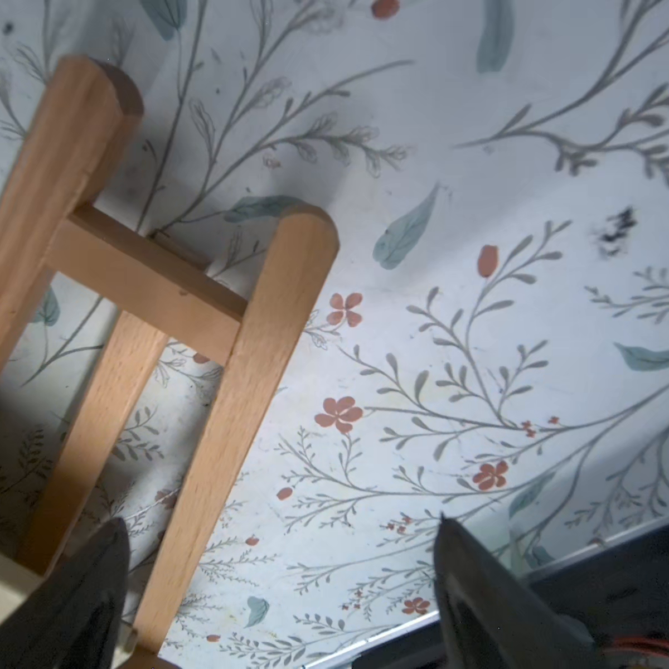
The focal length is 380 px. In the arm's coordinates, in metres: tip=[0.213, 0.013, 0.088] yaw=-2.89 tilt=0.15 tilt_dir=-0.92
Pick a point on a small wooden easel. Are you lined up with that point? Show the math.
Small wooden easel: pixel (47, 233)
Where the gripper would land: (298, 398)
Gap right in the picture ~ -0.075 m
Gap up in the picture ~ 0.067 m
Picture right, in the arm's axes = (cos(yaw), sin(yaw)) = (cos(-2.89), sin(-2.89)) = (-0.969, -0.249)
Picture up, in the arm's axes = (-sin(yaw), cos(yaw)) = (0.249, -0.969)
Move = gap right * picture right + gap up * picture up = -0.075 * (-0.969, -0.249) + 0.067 * (0.249, -0.969) = (0.089, -0.046) m
New position = tip + move = (0.213, 0.013) + (0.089, -0.046) = (0.302, -0.033) m
Distance to move = sqrt(0.089**2 + (-0.046)**2) = 0.100 m
Lined up (within 0.02 m)? 0.100 >= 0.02, so no
